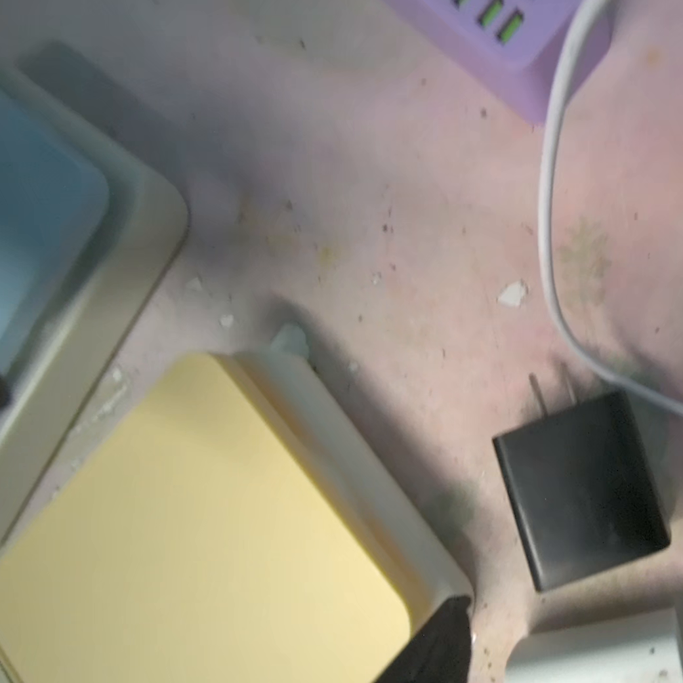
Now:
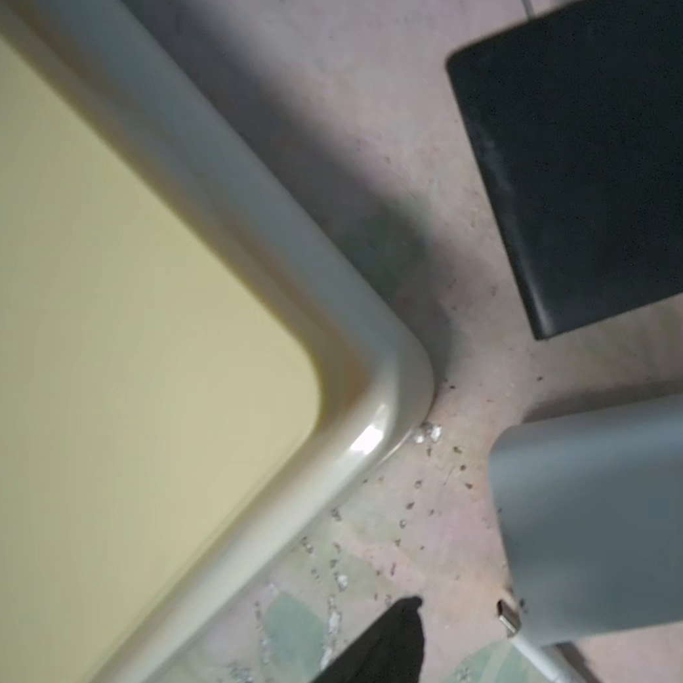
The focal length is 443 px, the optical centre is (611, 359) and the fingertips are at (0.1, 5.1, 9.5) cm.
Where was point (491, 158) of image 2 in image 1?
[514, 490]
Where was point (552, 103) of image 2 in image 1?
[547, 461]
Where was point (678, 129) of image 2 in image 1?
[616, 474]
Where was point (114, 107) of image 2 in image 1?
[313, 453]
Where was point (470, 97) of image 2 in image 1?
[505, 458]
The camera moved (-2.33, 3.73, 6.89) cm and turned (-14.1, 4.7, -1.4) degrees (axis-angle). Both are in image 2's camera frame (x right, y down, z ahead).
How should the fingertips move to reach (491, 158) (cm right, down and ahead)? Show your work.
In image 1: (514, 490)
Lens distortion: small, but non-square pixels can throw off triangulation
Estimated depth ≈ 8.3 cm
Right of the camera ≈ -2.2 cm
Down from the camera ≈ -3.5 cm
Offset = (right, down, depth) - fingertips = (-2.2, -3.5, 8.3) - (0.1, 5.1, 9.5) = (-2.3, -8.6, -1.2) cm
Would the fingertips close on that exact spot? no
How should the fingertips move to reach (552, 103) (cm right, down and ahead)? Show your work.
In image 1: (547, 461)
Lens distortion: small, but non-square pixels can throw off triangulation
Estimated depth ≈ 8.1 cm
Right of the camera ≈ -1.1 cm
Down from the camera ≈ -4.4 cm
Offset = (right, down, depth) - fingertips = (-1.1, -4.4, 8.1) - (0.1, 5.1, 9.5) = (-1.2, -9.5, -1.4) cm
Would the fingertips close on that exact spot? no
